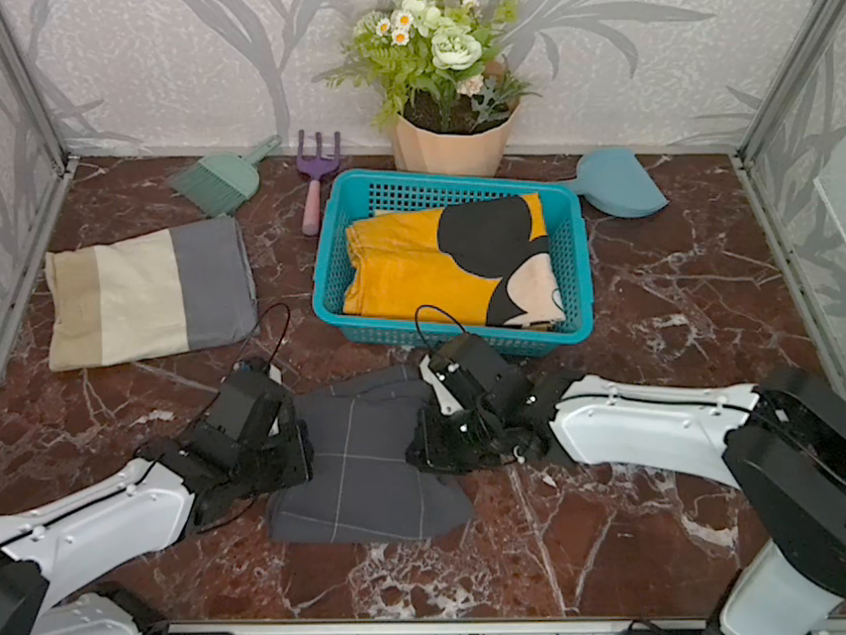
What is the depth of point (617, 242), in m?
1.116
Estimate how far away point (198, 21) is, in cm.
108.1
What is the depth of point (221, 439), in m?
0.695
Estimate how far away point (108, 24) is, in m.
1.082
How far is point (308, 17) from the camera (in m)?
1.084
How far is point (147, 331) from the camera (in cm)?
99.3
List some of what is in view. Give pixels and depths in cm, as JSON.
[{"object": "blue toy scoop", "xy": [615, 181], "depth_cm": 119.1}, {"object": "green toy dustpan", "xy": [219, 185], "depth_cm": 118.4}, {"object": "potted artificial flower plant", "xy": [427, 70], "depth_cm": 92.3}]
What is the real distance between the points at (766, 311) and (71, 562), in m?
0.945
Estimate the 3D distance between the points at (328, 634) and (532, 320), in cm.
44.8
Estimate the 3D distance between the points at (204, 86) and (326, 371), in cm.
50.6
